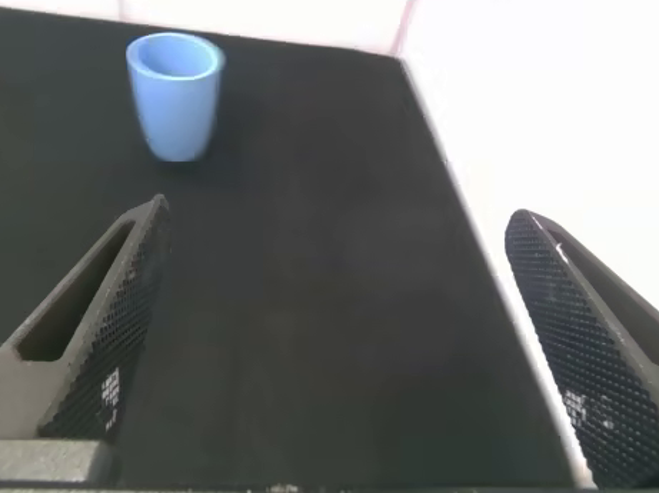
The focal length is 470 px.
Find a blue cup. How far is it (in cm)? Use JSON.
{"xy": [176, 62], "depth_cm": 44.5}
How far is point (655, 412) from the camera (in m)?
0.071
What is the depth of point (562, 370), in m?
0.097
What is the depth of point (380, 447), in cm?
32.0
